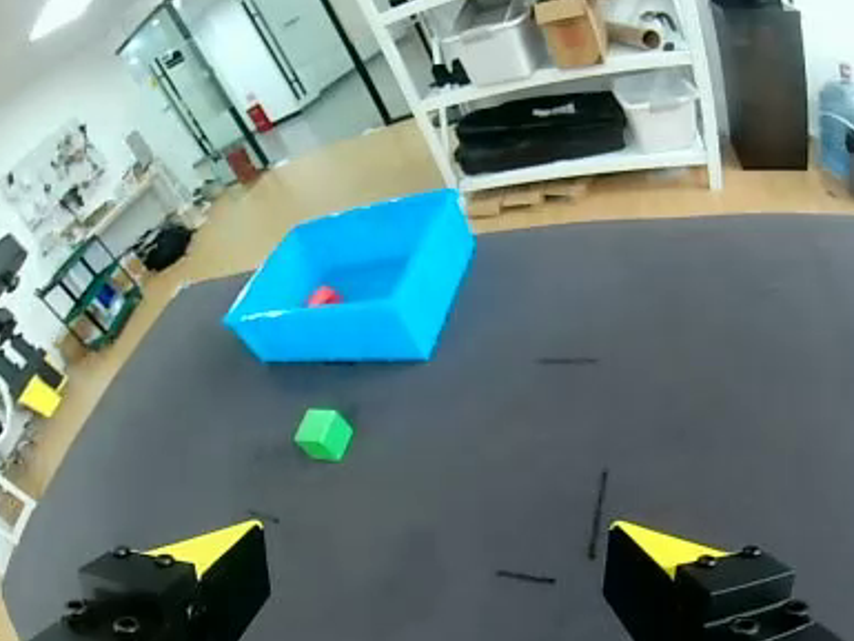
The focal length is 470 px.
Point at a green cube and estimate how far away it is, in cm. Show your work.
Location: (324, 433)
Edges: (298, 422), (350, 447)
Apparent span = √((350 − 298)² + (447 − 422)²) = 58 px
Actual span ≈ 4.7 cm
Distance = focal length × actual span / apparent span = 470 × 4.7 / 58 = 38.1 cm
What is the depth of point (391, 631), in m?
0.258
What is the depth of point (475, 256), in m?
0.481
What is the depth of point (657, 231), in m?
0.405
